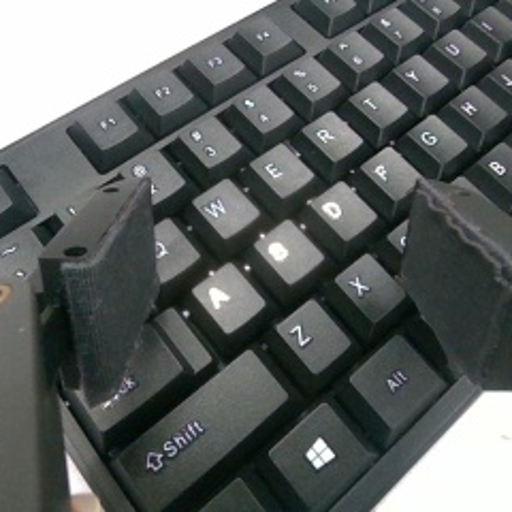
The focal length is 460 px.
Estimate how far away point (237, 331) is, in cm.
10.7
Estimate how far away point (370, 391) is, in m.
0.103
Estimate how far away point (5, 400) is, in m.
0.051
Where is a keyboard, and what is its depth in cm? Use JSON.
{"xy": [370, 101], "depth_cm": 13.5}
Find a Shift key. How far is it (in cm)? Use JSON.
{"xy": [216, 427], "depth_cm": 9.8}
